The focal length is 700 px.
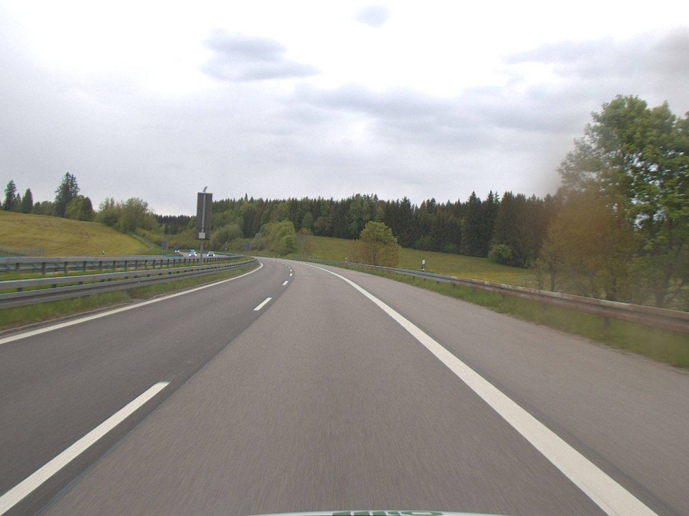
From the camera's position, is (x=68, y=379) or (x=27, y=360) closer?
(x=68, y=379)

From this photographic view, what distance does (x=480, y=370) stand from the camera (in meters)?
9.38

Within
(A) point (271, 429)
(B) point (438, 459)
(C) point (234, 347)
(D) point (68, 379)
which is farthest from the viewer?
(C) point (234, 347)

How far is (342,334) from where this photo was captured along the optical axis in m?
13.7

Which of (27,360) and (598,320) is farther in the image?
(598,320)

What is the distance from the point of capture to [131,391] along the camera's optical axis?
791 cm

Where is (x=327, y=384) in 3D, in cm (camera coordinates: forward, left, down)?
(833, 21, 144)

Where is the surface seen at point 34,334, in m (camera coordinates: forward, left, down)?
(13.70, 6.08, 1.43)

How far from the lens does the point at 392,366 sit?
32.2ft

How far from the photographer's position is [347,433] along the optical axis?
20.1ft

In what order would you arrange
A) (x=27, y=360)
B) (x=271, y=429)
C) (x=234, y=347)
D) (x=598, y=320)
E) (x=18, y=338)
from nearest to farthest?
(x=271, y=429)
(x=27, y=360)
(x=234, y=347)
(x=18, y=338)
(x=598, y=320)

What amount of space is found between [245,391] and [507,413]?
2.95 metres

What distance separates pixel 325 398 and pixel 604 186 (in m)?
18.8

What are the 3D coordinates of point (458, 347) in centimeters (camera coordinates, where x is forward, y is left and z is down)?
(1181, -194, 146)

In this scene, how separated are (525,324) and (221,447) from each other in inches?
461

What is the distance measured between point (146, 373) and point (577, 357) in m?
6.35

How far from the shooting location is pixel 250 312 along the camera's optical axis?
61.5ft

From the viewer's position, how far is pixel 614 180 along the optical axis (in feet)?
77.4

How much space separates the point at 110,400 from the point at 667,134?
21802 mm

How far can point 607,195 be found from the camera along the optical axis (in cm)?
2813

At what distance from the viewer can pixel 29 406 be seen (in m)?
7.14

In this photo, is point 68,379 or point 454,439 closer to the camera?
point 454,439

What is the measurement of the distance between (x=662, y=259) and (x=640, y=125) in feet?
17.5
